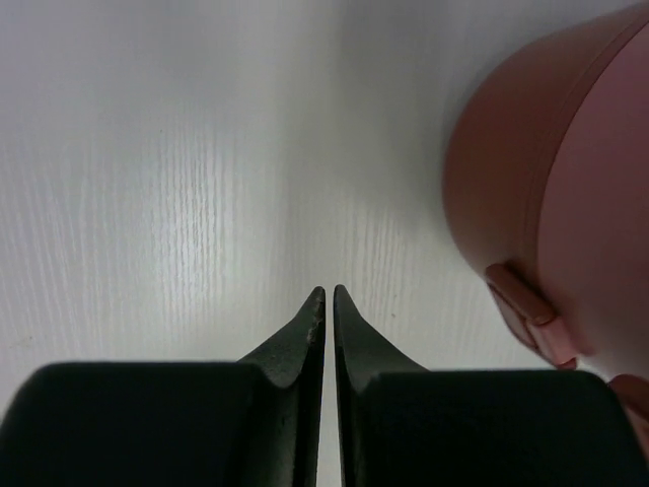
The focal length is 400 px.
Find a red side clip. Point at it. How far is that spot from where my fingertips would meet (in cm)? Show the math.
Where the fingertips would meet: at (325, 294), depth: about 14.9 cm
Red side clip: at (532, 320), depth: about 13.1 cm
Ahead = object depth - fingertip depth = 13.1 - 14.9 = -1.8 cm
Right of the fingertips: about 6.9 cm
Down from the fingertips: about 0.6 cm
Distance = sqrt(ahead^2 + right^2 + down^2) = sqrt((-1.8)^2 + 6.9^2 + 0.6^2) = 7.2 cm
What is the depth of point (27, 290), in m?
0.205
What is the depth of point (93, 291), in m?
0.210
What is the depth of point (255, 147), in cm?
20.0
